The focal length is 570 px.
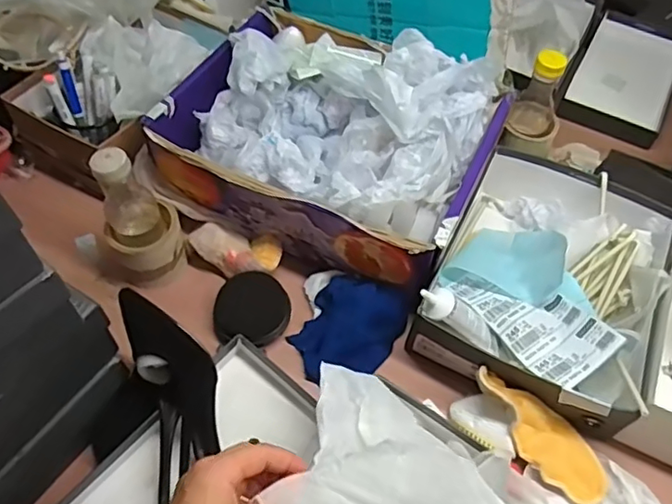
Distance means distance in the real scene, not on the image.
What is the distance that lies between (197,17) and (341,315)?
1.851 ft

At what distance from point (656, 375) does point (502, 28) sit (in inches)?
18.07

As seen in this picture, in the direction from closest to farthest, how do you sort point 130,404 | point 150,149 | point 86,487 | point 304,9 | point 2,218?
point 2,218 < point 86,487 < point 130,404 < point 150,149 < point 304,9

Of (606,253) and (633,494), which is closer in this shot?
(633,494)

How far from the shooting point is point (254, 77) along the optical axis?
0.744 metres

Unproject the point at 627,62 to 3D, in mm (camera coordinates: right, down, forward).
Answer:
(531, -345, 1031)

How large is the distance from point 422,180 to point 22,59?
0.600 m

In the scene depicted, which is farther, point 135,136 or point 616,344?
point 135,136

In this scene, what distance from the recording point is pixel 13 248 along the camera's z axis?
0.401 m

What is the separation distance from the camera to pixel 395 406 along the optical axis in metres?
0.589

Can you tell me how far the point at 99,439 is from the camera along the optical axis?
647 millimetres

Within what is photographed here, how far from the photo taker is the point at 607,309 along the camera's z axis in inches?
28.25

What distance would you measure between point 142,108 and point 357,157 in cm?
30.6

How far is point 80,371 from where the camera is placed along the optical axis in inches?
21.90

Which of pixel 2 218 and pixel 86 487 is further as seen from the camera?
pixel 86 487

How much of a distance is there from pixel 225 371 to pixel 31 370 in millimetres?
223

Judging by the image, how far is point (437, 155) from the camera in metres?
0.643

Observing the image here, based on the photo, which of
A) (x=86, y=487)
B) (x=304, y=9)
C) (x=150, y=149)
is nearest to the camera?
(x=86, y=487)

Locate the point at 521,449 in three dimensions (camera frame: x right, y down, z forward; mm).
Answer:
(204, 217, 628)

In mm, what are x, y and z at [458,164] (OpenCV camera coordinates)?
(155, -110, 719)

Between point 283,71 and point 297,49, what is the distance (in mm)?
64

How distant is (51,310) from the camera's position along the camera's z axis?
18.16 inches

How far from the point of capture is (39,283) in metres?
0.438
